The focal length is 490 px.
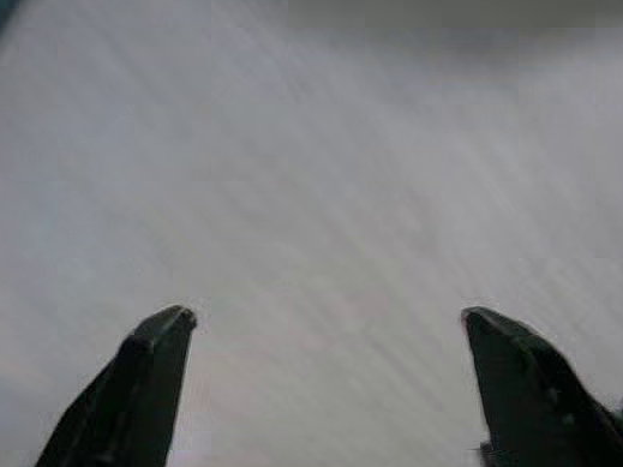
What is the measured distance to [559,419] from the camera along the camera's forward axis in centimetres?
7.7

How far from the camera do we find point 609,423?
0.075 metres

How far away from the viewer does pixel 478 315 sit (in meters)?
0.111

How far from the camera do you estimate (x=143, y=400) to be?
79 mm

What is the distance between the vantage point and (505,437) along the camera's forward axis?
0.094 m

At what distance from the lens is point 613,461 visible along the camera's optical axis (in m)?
0.069

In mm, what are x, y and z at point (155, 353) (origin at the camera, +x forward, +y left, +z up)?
(87, 28, -22)

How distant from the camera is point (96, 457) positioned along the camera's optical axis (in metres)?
0.066

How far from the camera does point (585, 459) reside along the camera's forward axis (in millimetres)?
71

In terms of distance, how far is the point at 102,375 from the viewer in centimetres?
8.3
